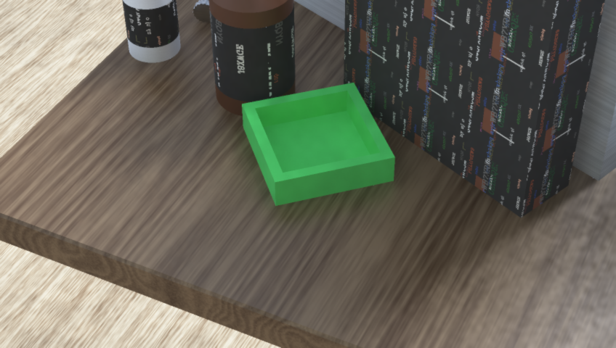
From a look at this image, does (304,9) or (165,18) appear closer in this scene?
(165,18)

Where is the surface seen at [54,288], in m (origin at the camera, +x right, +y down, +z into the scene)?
(-0.442, 0.201, 1.994)

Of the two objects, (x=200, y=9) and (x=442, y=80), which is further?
(x=200, y=9)

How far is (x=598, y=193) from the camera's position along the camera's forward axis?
81.5 cm

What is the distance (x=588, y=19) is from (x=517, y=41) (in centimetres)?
4.5

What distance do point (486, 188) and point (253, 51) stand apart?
196mm

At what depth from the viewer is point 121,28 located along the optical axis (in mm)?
2583

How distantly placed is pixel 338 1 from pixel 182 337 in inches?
42.10

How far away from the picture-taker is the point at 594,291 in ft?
2.443

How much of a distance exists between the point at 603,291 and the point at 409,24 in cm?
22.4

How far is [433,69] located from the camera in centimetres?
79.7

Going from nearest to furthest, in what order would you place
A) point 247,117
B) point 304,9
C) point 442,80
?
point 442,80 → point 247,117 → point 304,9

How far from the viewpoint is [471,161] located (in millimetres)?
810

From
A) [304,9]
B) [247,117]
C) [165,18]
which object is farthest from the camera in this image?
[304,9]

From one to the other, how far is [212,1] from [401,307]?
0.265 meters

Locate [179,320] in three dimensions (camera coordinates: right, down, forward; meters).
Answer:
(-0.219, 0.248, 1.939)

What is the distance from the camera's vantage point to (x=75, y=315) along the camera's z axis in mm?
1949

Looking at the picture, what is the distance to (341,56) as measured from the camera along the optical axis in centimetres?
94.0

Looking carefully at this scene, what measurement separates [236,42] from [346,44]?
0.086 metres

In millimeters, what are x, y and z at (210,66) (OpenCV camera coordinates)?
(-79, -88, 931)

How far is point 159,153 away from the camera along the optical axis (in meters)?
0.850

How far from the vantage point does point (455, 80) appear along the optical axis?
0.784m

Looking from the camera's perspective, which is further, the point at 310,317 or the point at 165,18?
the point at 165,18
